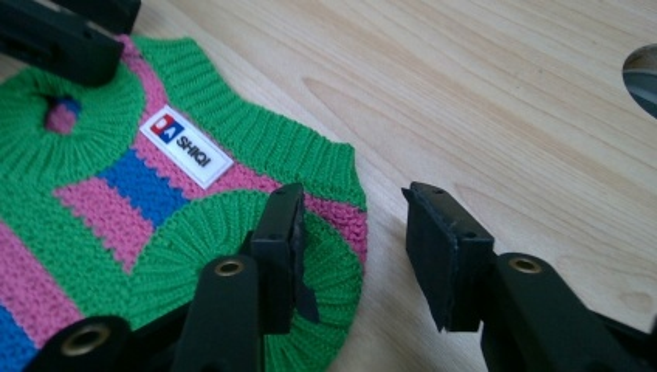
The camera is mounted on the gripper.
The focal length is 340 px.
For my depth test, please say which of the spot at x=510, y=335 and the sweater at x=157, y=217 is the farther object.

The sweater at x=157, y=217.

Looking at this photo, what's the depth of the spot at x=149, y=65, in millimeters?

138 mm.

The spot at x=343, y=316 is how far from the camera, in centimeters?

8.7 cm.

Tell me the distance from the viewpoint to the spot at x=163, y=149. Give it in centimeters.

12.2 cm.

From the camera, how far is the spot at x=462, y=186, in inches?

4.8 in.

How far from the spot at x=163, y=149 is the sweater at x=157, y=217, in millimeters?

26 mm.

